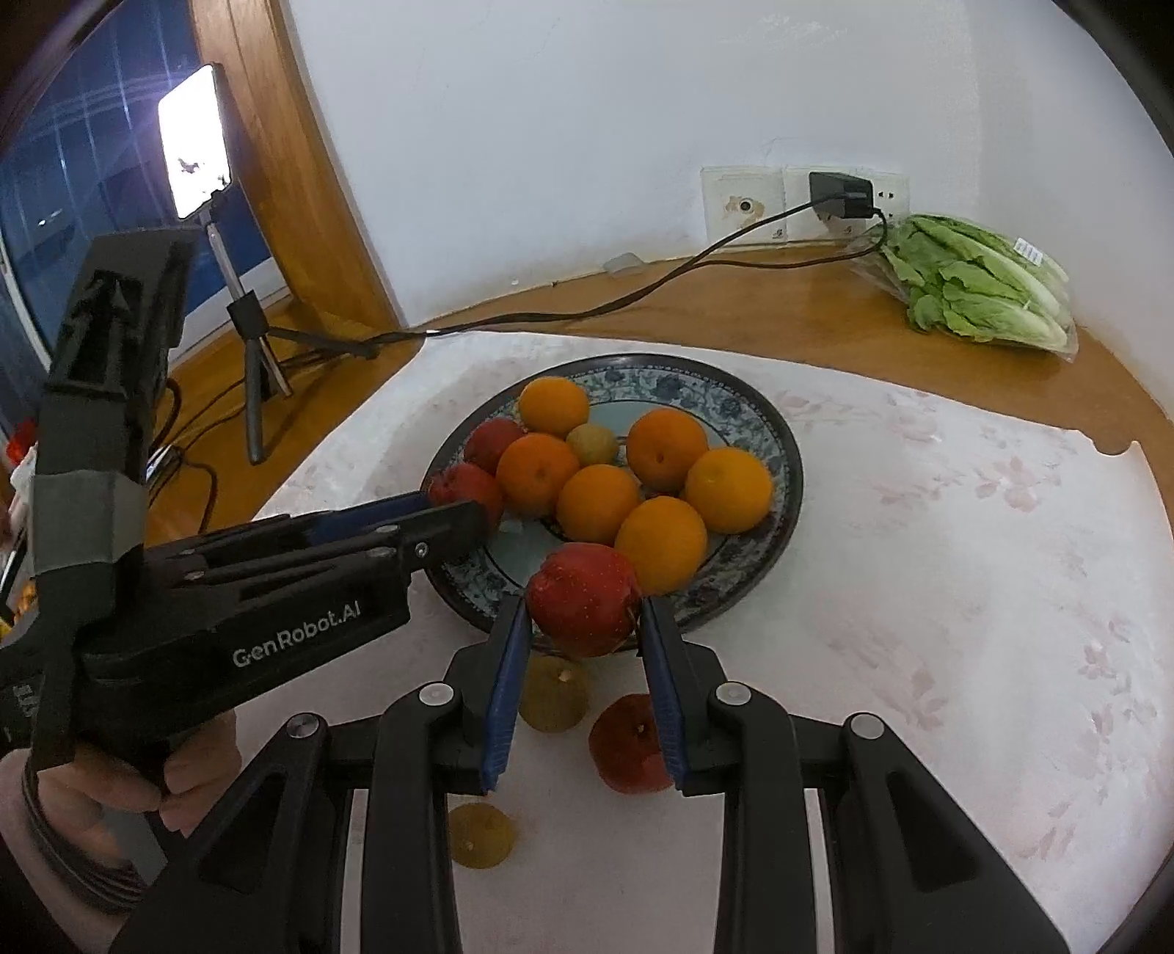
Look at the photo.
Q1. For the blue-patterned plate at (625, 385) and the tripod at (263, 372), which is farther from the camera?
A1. the tripod

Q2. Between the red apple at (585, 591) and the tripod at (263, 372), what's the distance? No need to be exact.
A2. ~42 centimeters

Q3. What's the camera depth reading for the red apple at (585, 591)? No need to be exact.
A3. ~11 centimeters

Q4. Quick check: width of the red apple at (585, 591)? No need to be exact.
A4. ~3 centimeters

